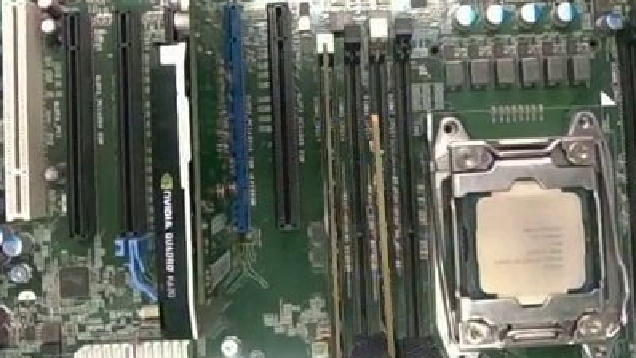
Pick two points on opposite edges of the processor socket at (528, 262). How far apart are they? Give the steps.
Actual size ≈ 8.2 cm
Endpoints: (519, 139), (534, 345)
Apparent size = √((534 − 519)² + (345 − 139)²) = 207 px
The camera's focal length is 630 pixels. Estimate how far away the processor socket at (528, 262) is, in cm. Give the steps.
Depth = focal length × actual size / apparent size = 630 × 8.2 / 207 = 25.0 cm
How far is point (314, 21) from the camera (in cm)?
26.1
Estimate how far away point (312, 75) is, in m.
0.26
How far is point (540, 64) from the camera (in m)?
0.26
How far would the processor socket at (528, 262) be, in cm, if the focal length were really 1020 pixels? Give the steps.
Depth = focal length × actual size / apparent size = 1020 × 8.2 / 207 = 40.4 cm
